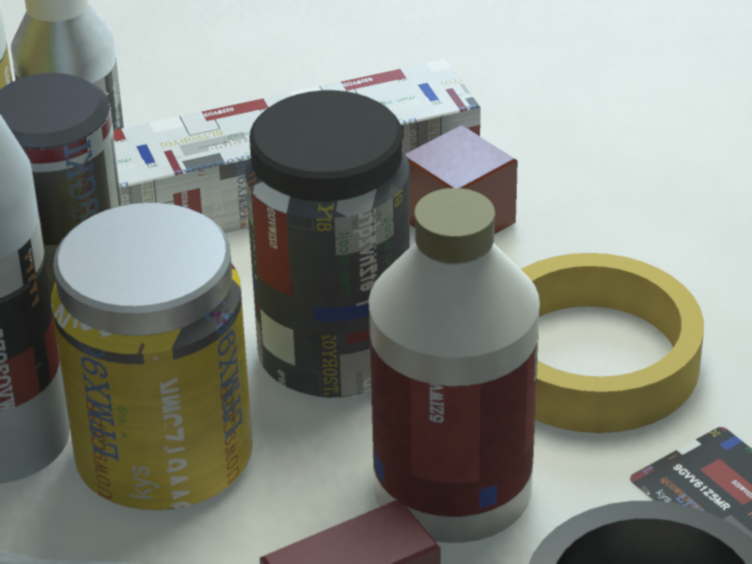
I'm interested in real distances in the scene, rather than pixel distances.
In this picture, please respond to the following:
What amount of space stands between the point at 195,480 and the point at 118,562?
46 millimetres

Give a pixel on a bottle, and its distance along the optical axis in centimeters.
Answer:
(454, 374), 79.1 centimeters

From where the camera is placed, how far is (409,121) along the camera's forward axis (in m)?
1.01

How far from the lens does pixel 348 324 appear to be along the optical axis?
2.904 ft

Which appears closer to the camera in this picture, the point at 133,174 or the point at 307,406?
the point at 307,406

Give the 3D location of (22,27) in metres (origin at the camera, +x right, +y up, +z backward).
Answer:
(-0.169, 0.121, -0.994)

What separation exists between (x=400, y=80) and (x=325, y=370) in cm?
19.9

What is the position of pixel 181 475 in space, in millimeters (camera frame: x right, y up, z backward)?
(-79, -78, -848)

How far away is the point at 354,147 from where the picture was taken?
0.85 m

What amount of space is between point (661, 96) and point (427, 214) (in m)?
0.35

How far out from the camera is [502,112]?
109.0 cm

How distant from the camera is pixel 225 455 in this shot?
85.6 cm

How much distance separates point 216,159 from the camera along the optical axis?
989 millimetres

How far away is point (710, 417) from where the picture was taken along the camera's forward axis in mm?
904

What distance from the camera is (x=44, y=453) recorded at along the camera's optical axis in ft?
2.90

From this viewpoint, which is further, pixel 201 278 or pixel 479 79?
pixel 479 79

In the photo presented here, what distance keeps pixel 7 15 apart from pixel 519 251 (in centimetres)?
35.4

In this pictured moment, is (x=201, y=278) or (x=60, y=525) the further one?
(x=60, y=525)
